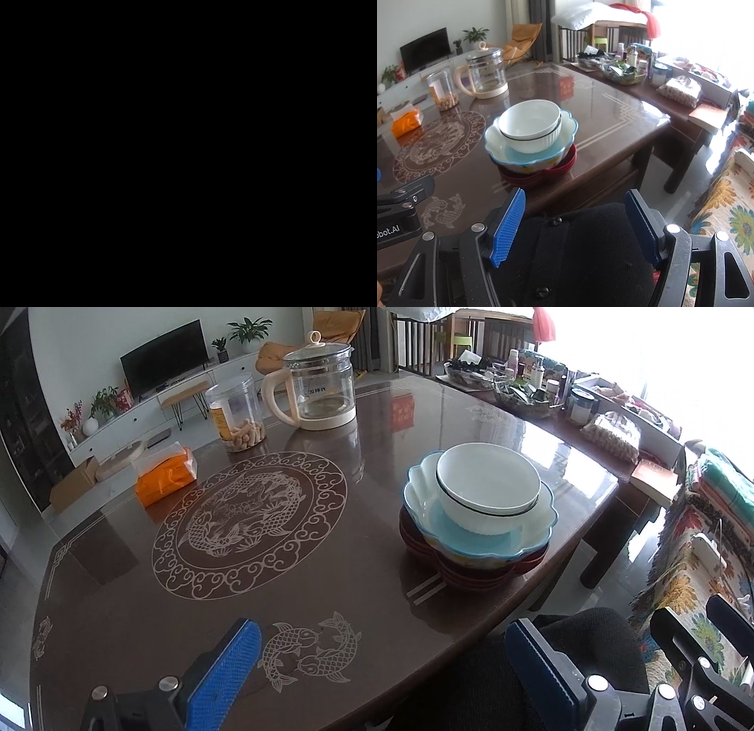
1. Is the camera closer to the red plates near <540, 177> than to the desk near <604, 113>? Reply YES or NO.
YES
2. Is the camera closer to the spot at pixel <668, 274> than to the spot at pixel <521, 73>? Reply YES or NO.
YES
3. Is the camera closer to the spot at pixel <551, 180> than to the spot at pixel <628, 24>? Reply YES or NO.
YES
